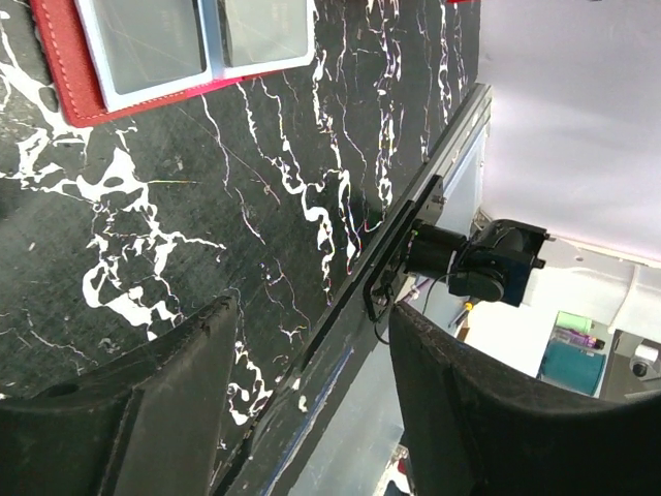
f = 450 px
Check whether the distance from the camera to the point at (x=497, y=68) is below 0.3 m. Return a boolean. False
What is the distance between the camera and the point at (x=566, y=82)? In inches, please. I'd estimate 23.5 in.
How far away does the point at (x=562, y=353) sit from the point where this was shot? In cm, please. Roughly 248.5 cm from the viewpoint.
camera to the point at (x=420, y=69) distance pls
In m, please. Estimated at 0.446 m.
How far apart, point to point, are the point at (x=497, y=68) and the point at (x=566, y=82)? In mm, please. I get 91 mm.
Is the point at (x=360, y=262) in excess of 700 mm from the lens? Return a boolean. False
